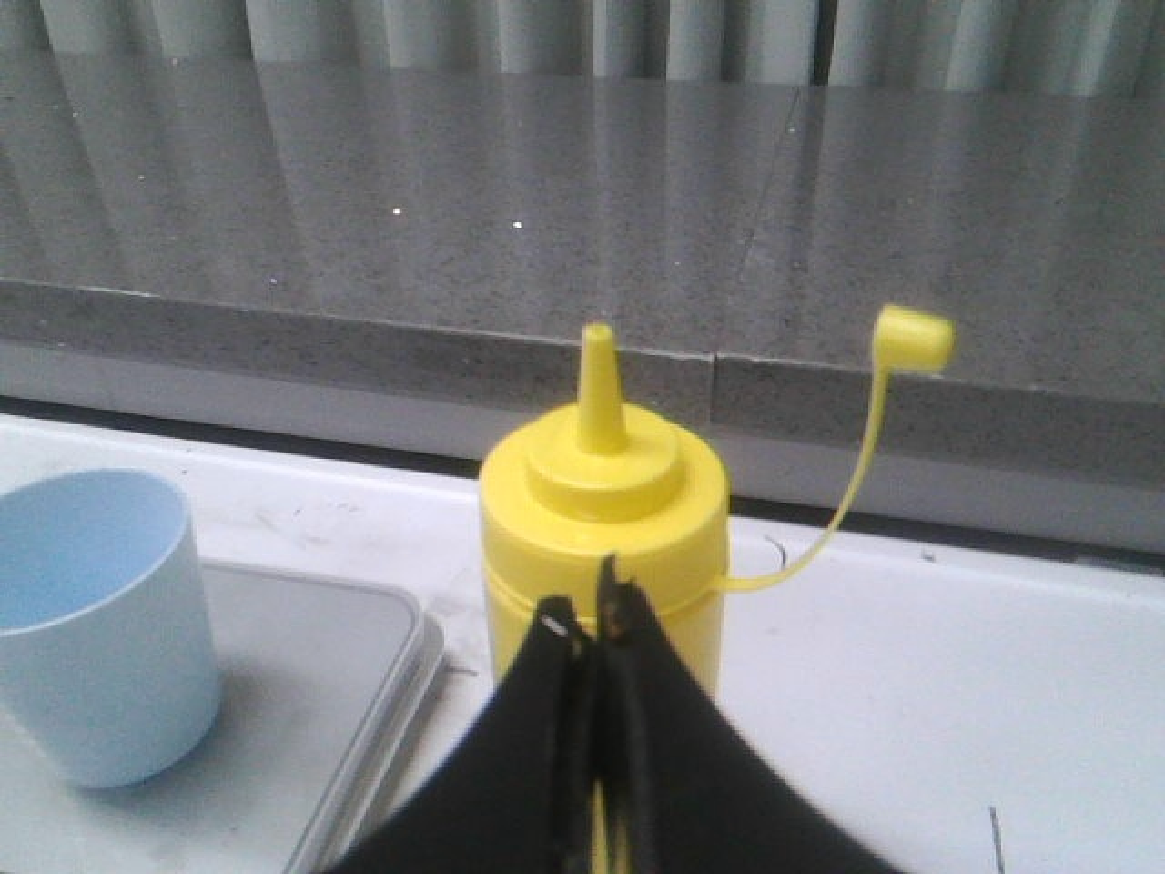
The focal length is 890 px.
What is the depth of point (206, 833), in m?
0.280
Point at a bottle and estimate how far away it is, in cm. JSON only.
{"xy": [596, 481], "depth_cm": 20.2}
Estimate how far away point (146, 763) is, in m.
0.287
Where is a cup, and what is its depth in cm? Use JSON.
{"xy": [111, 681], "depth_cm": 25.8}
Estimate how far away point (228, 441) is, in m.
0.536
